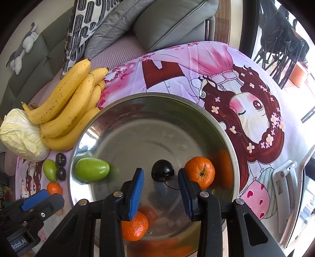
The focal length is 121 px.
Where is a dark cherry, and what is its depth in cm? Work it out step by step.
Pixel: (162, 170)
Edge pixels: (152, 179), (174, 173)
Span in pixels = √((174 − 152)² + (179 − 173)²) = 23 px
Real span ≈ 2.7 cm
Distance = focal length × real span ÷ span in pixels = 121 × 2.7 ÷ 23 = 14.2 cm
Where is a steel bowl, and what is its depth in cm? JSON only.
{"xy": [137, 102], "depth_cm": 17.2}
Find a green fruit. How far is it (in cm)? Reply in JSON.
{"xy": [92, 170], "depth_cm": 14.6}
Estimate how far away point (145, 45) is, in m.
0.294
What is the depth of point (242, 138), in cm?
14.2
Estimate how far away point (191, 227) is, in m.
0.119
